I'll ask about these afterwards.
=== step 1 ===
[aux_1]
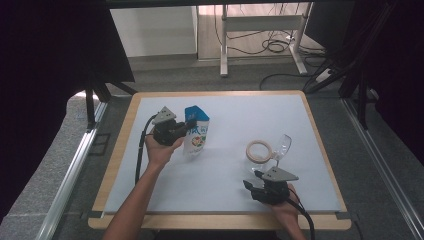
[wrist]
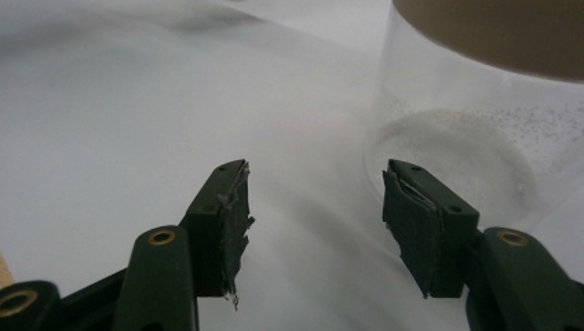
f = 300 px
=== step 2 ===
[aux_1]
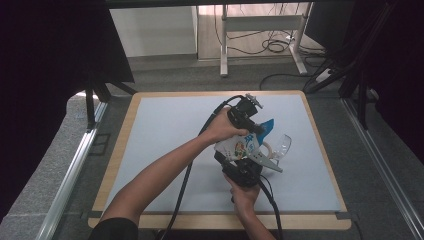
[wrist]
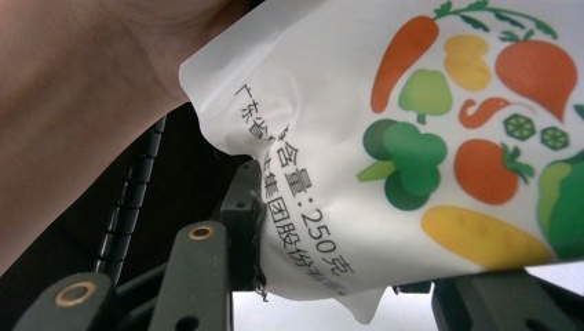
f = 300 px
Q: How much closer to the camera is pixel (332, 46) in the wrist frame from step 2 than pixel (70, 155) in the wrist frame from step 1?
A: 8.3 cm.
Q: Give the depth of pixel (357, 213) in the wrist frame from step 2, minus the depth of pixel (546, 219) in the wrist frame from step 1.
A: -6.2 cm.
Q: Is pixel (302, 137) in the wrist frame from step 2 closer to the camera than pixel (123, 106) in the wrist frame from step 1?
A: Yes.
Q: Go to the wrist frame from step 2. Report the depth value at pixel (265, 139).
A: 8.3 cm.
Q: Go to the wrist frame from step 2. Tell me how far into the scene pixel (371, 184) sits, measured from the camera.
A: 6.2 cm.
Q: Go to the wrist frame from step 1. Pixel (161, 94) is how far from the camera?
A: 19.3 cm.
